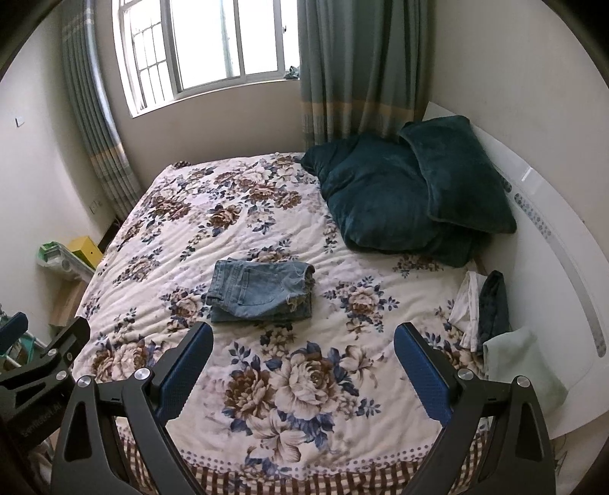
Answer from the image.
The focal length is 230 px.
Q1. Depth to pixel <201, 387>, please.
A1. 0.557m

Q2. For this photo, is pixel <310, 303> or pixel <133, 161> closer to the camera?
A2. pixel <310, 303>

Q3. From this vantage point, how far off is pixel <317, 323>?
A3. 0.703m

Q4. Taking 2.6m as the threshold, is pixel <321, 160> beyond it from the camera?
A4. no

Q5. how far away is pixel <248, 205> from the camera in this shot
A5. 1.110m

Q6. Could you check if pixel <267, 102> is closer to the camera than 3m?
A6. yes

Q7. Between pixel <267, 102> and pixel <317, 323>, what's the distance?
A7. 1.513m

